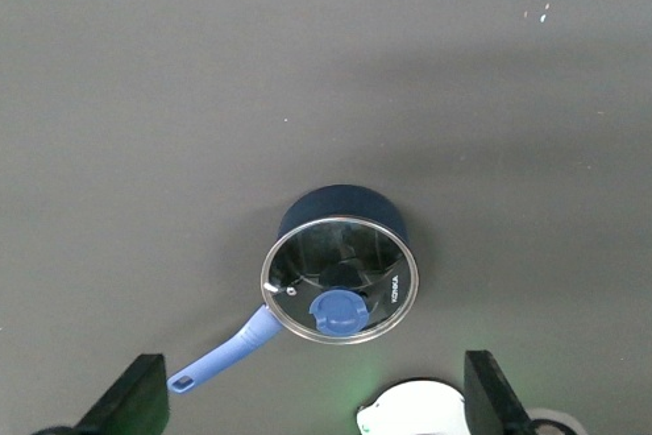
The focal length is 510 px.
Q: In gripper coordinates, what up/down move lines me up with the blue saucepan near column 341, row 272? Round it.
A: Down: 6 cm
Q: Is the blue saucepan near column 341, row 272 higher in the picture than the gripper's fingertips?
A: Yes
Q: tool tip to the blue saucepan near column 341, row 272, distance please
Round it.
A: About 39 cm
